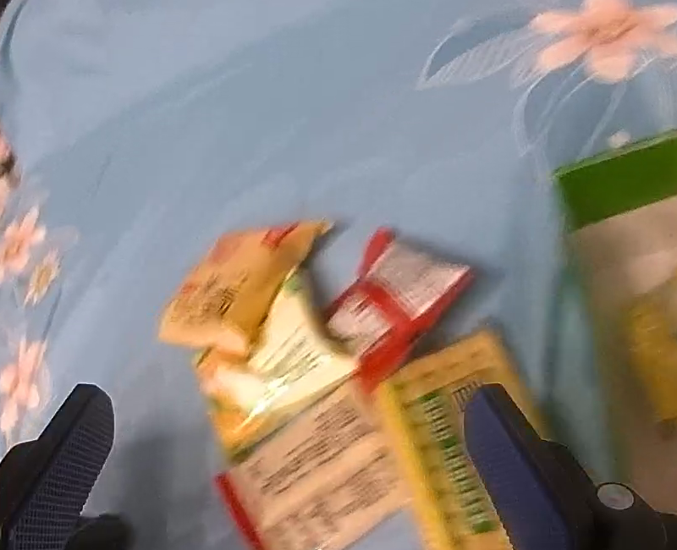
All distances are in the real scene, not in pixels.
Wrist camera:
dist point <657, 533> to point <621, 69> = 26.4cm
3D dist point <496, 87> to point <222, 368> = 23.3cm
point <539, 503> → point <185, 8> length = 56.5cm
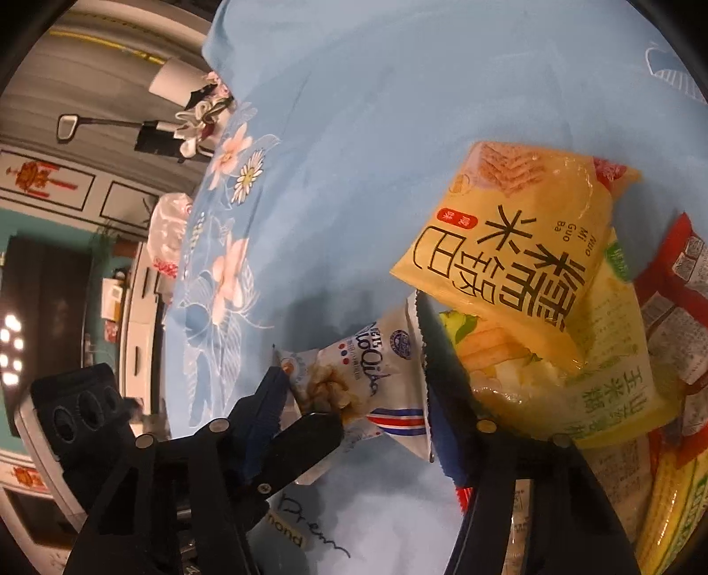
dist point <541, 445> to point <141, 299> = 217.8cm
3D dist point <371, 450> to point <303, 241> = 14.0cm
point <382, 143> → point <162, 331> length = 214.2cm
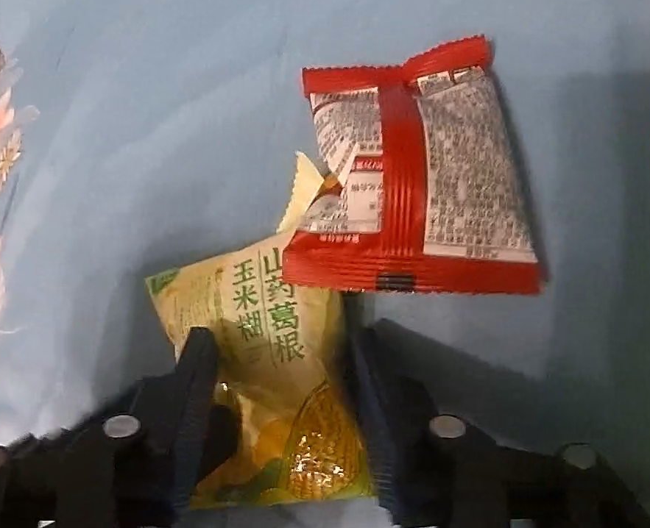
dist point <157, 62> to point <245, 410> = 20.8cm
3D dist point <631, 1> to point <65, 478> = 19.2cm
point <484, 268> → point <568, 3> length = 9.8cm
